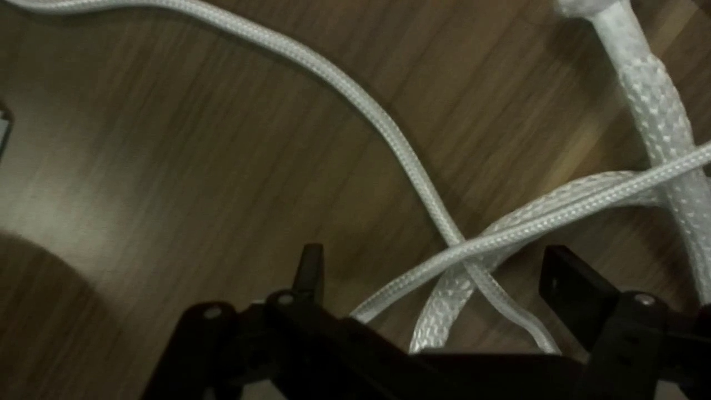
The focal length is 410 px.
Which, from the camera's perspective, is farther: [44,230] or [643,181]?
[44,230]

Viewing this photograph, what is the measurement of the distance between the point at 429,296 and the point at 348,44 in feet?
0.36

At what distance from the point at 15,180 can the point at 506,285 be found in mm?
211

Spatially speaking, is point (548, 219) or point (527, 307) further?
point (527, 307)

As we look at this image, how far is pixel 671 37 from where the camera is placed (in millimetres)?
160

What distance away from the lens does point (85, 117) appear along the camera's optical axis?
0.16 m

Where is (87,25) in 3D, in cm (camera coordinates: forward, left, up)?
(15.8, 10.5, 6.9)

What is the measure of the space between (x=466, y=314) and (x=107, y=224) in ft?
0.52

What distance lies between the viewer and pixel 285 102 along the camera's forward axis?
0.537 feet

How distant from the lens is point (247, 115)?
16.4 cm

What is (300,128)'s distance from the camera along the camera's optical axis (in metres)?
0.17

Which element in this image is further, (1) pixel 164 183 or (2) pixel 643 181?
(1) pixel 164 183

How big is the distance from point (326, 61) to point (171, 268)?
0.356ft

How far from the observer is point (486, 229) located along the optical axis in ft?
0.56

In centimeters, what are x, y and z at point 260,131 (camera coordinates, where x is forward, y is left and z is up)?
(16.5, 3.9, 2.9)

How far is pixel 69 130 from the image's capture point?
16.5 cm

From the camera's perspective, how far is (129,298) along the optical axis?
0.582 feet

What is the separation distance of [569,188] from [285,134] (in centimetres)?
11.6

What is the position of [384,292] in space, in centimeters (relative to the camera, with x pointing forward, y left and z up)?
(16.9, -1.1, -3.7)

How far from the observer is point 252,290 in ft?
0.58
